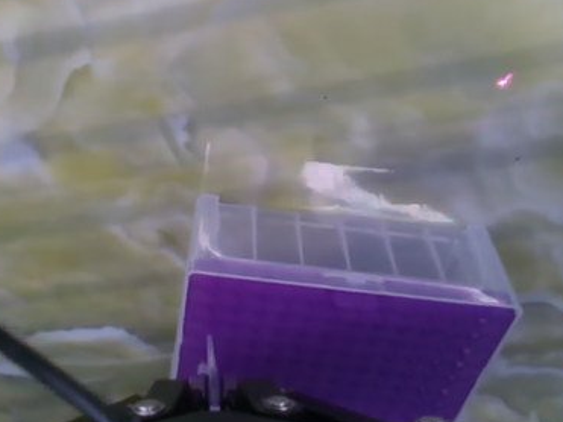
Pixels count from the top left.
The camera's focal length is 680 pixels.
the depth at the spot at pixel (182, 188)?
The camera is 0.273 metres from the spot at pixel (182, 188).
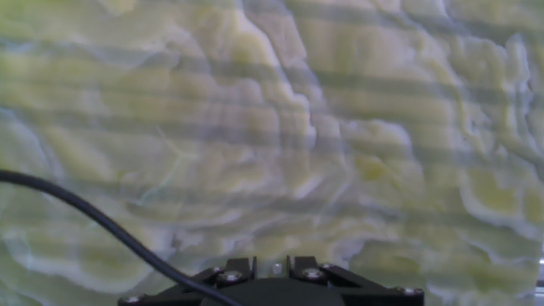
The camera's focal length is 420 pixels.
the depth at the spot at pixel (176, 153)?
The camera is 0.257 metres from the spot at pixel (176, 153).
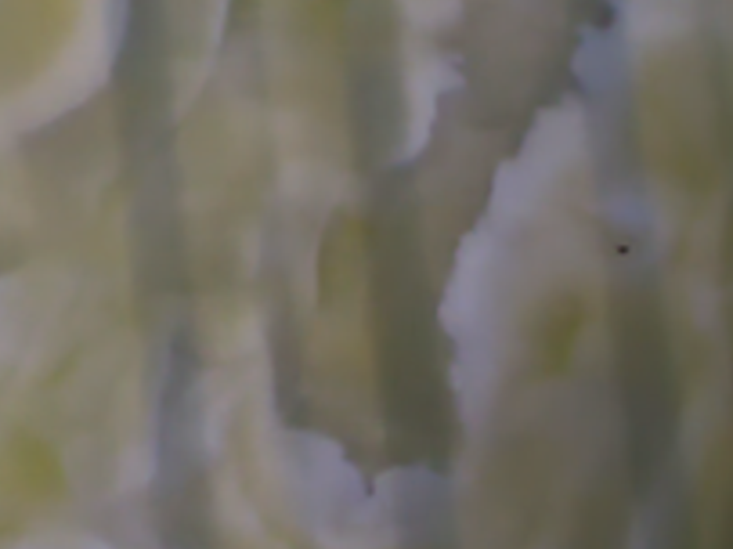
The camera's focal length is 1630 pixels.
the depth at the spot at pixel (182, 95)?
The camera is 0.281 metres from the spot at pixel (182, 95).
